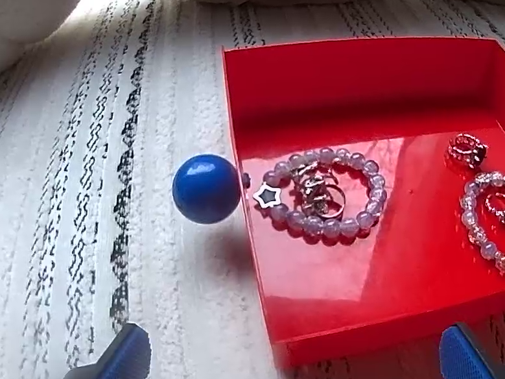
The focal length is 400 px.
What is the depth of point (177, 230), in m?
0.219
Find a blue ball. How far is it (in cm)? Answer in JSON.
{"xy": [206, 184], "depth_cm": 18.0}
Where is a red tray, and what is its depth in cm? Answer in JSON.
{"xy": [393, 99], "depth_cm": 26.9}
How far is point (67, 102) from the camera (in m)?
0.286
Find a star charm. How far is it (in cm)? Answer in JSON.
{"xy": [267, 196], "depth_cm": 22.1}
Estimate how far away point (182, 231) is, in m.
0.219
